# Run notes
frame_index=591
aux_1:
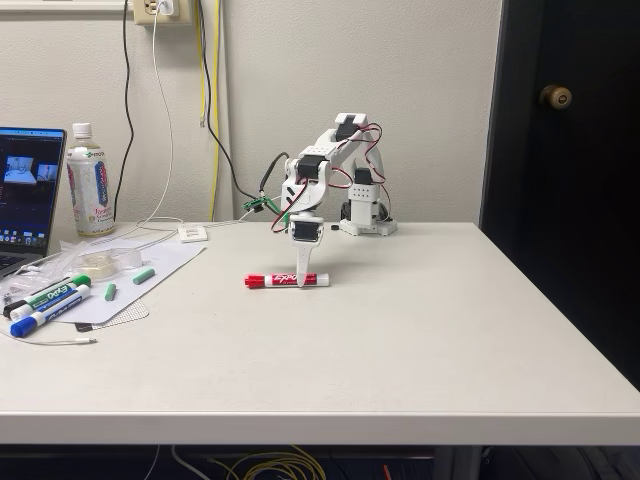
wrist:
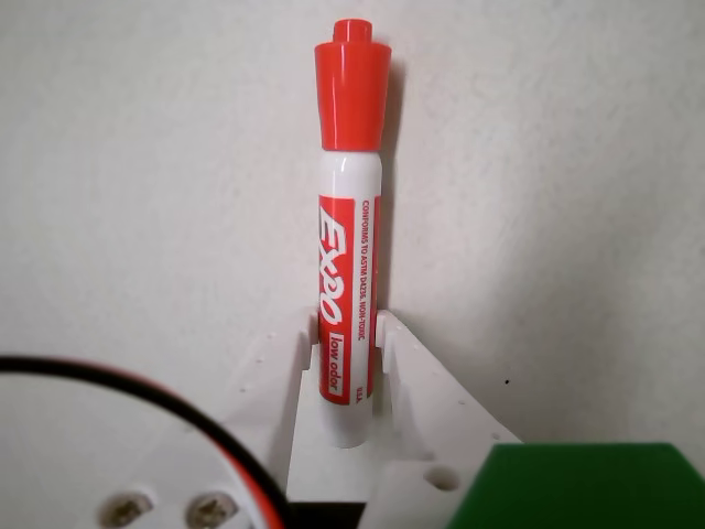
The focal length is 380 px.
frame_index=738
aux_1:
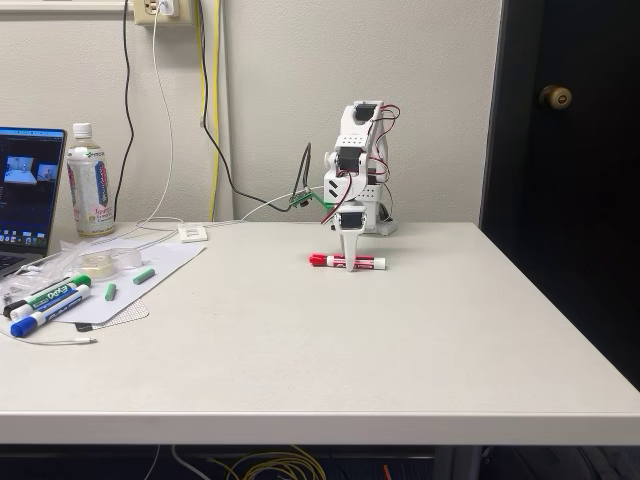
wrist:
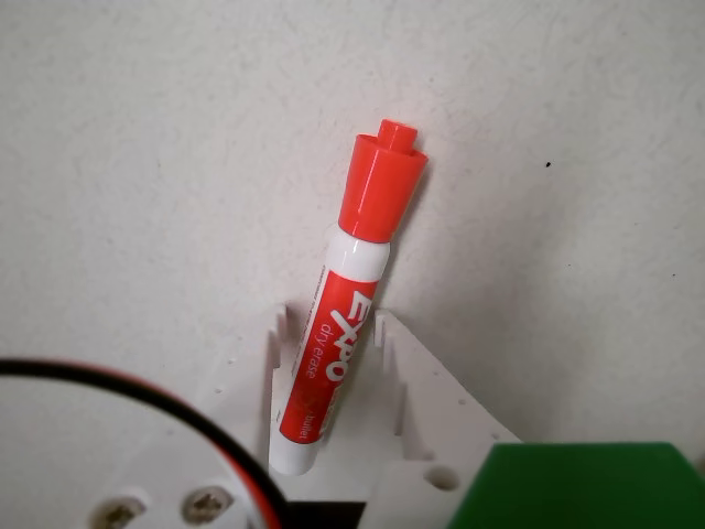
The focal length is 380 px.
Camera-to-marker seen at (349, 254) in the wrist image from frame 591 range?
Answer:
12.3 centimetres
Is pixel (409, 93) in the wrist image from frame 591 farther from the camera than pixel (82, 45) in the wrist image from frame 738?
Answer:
yes
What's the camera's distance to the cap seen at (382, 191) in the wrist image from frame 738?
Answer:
10.4 centimetres
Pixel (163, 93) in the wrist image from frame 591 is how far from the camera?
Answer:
13.9 centimetres
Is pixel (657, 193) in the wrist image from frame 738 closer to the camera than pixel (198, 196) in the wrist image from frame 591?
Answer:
yes
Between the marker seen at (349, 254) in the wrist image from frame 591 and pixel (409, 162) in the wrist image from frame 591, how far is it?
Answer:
3.7 centimetres
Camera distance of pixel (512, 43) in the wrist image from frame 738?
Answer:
9.7 centimetres
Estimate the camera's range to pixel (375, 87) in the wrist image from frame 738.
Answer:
10.4 centimetres
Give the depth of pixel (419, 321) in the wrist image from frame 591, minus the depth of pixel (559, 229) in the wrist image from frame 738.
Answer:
2.7 centimetres
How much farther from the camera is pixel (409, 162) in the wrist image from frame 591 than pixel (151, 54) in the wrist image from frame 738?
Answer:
2.9 centimetres
